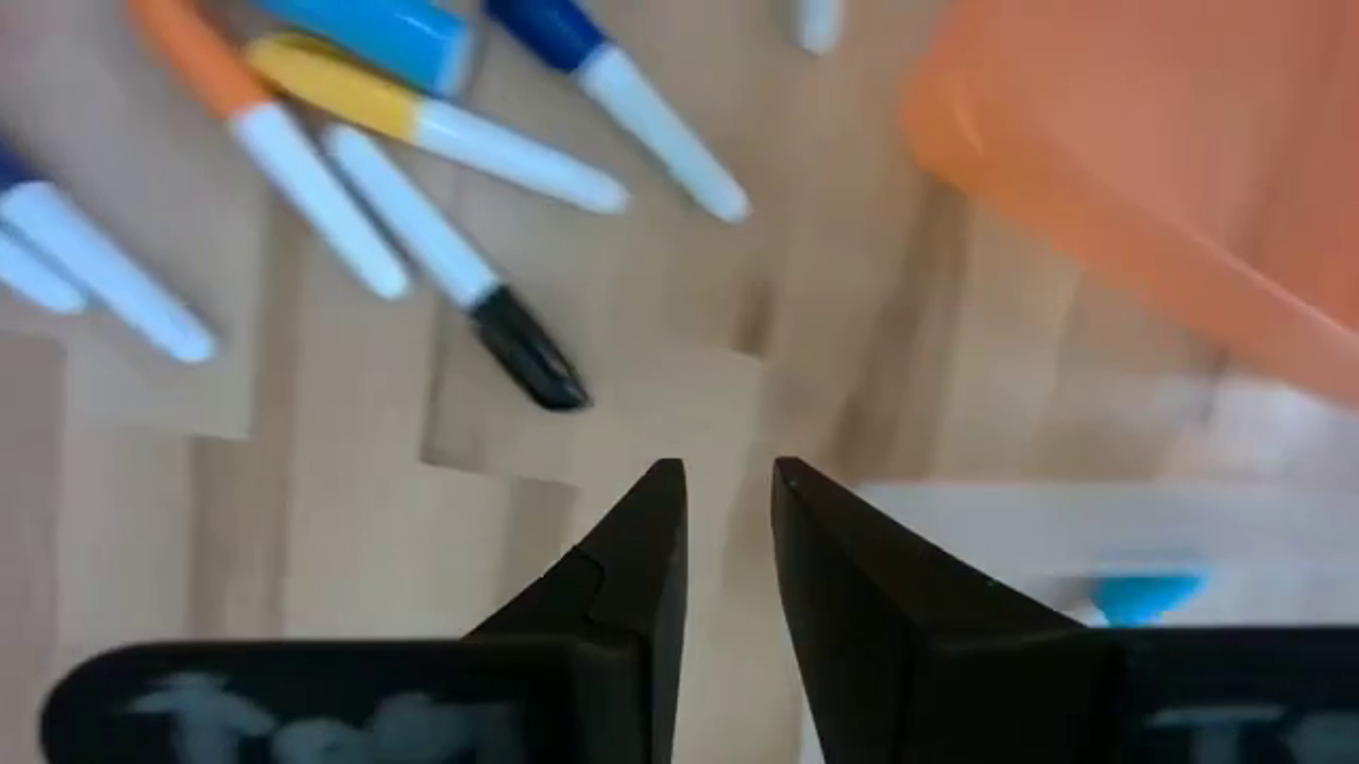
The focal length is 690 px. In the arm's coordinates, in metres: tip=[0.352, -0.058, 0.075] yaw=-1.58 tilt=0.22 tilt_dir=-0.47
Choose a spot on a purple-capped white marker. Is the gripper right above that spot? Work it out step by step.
Purple-capped white marker: at (667, 134)
Where the gripper would land: (685, 399)
Gap right in the picture: about -0.006 m
Gap up in the picture: about 0.069 m
Picture right, in the arm's axes = (cos(yaw), sin(yaw)) = (cos(-1.58), sin(-1.58)) = (-0.009, -1.000)
Picture up, in the arm's axes = (-sin(yaw), cos(yaw)) = (1.000, -0.009)
Move = gap right * picture right + gap up * picture up = -0.006 * (-0.009, -1.000) + 0.069 * (1.000, -0.009) = (0.069, 0.005) m
Goal = tip + move = (0.352, -0.058) + (0.069, 0.005) = (0.421, -0.053) m
Distance to move = sqrt(0.069^2 + 0.005^2) = 0.069 m
Lined up (within 0.02 m)? 0.069 >= 0.02, so no
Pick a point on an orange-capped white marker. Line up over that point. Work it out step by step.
Orange-capped white marker: at (196, 51)
Where the gripper would land: (685, 399)
Gap right in the picture: about -0.110 m
Gap up in the picture: about 0.083 m
Picture right, in the arm's axes = (cos(yaw), sin(yaw)) = (cos(-1.58), sin(-1.58)) = (-0.009, -1.000)
Picture up, in the arm's axes = (-sin(yaw), cos(yaw)) = (1.000, -0.009)
Move = gap right * picture right + gap up * picture up = -0.110 * (-0.009, -1.000) + 0.083 * (1.000, -0.009) = (0.084, 0.109) m
Goal = tip + move = (0.352, -0.058) + (0.084, 0.109) = (0.436, 0.051) m
Distance to move = sqrt(0.084^2 + 0.109^2) = 0.138 m
Lined up to begin with (within 0.02 m)? 0.138 >= 0.02, so no
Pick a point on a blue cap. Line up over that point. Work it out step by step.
Blue cap: at (398, 32)
Where the gripper would land: (685, 399)
Gap right in the picture: about -0.066 m
Gap up in the picture: about 0.086 m
Picture right, in the arm's axes = (cos(yaw), sin(yaw)) = (cos(-1.58), sin(-1.58)) = (-0.009, -1.000)
Picture up, in the arm's axes = (-sin(yaw), cos(yaw)) = (1.000, -0.009)
Move = gap right * picture right + gap up * picture up = -0.066 * (-0.009, -1.000) + 0.086 * (1.000, -0.009) = (0.087, 0.065) m
Goal = tip + move = (0.352, -0.058) + (0.087, 0.065) = (0.439, 0.007) m
Distance to move = sqrt(0.087^2 + 0.065^2) = 0.109 m
Lined up to begin with (within 0.02 m)? 0.109 >= 0.02, so no
